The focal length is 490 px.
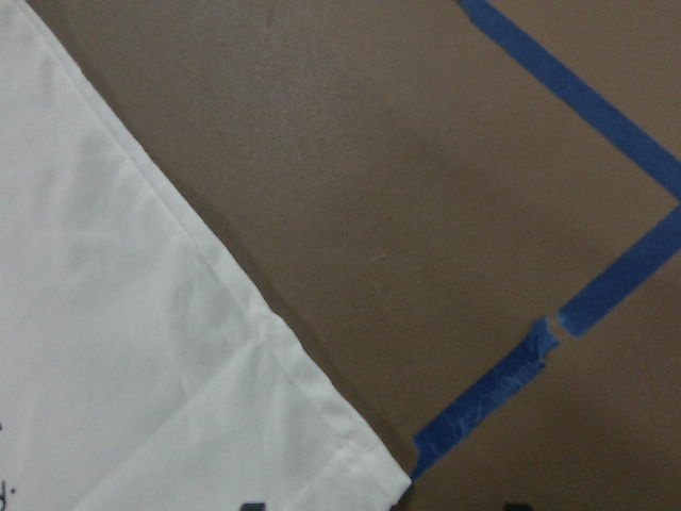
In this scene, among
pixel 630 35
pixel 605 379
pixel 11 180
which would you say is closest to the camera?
pixel 605 379

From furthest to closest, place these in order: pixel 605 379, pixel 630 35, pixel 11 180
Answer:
1. pixel 11 180
2. pixel 630 35
3. pixel 605 379

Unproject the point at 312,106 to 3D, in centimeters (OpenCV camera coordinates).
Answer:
(-1.1, -5.7, 19.0)

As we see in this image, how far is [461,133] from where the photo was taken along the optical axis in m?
0.176

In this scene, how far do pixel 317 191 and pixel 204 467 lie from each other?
103 millimetres

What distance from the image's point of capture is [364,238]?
0.572 ft

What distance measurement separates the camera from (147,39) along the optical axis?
21.3cm

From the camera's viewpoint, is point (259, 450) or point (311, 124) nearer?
point (259, 450)

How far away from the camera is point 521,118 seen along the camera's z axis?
173 millimetres

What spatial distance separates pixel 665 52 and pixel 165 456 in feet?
0.724

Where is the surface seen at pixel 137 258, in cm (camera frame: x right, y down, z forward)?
(-7.8, 0.2, 18.8)

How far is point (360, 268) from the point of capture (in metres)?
0.172

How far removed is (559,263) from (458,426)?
0.062 m

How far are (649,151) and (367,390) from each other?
12.2cm

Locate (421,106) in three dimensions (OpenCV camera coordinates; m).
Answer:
(0.029, -0.054, 0.181)

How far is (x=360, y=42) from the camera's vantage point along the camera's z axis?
19.3 centimetres

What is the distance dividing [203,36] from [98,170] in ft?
0.233

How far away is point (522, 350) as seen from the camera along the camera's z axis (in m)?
0.156

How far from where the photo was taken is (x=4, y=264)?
0.651 feet

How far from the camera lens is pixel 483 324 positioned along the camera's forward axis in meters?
0.160

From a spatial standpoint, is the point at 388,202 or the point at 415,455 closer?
the point at 415,455

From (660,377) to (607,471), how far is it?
1.26 inches
